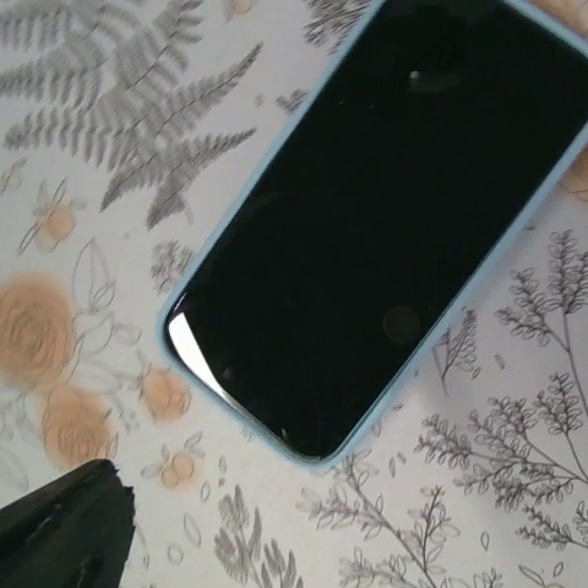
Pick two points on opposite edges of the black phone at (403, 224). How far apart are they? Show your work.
Actual size ≈ 7.3 cm
Edge pixels: (284, 135), (474, 278)
Size in the image = √((474 - 284)² + (278 - 135)²) = 238 px
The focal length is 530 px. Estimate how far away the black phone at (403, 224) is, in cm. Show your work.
Distance from the camera = focal length · actual size / size in the image = 530 · 7.3 / 238 = 16.3 cm
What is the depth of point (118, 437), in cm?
18.7
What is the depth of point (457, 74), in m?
0.153
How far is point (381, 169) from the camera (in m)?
0.159
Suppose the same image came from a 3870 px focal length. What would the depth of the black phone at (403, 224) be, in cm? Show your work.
Distance from the camera = focal length · actual size / size in the image = 3870 · 7.3 / 238 = 118.7 cm
